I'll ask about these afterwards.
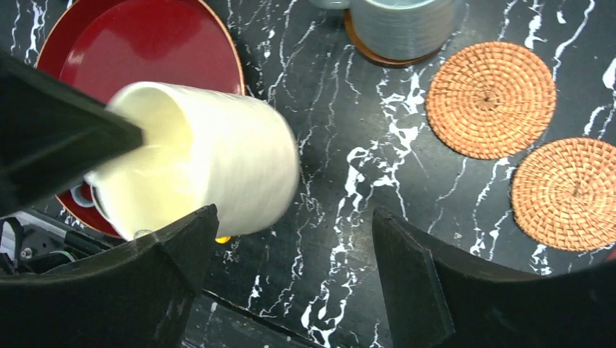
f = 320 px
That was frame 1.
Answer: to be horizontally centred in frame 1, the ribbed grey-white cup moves left.
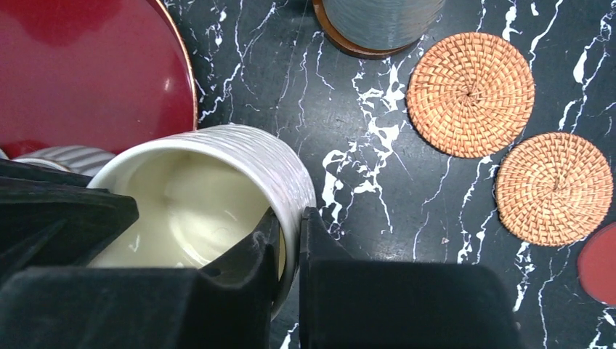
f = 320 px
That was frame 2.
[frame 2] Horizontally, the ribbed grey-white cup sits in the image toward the left.
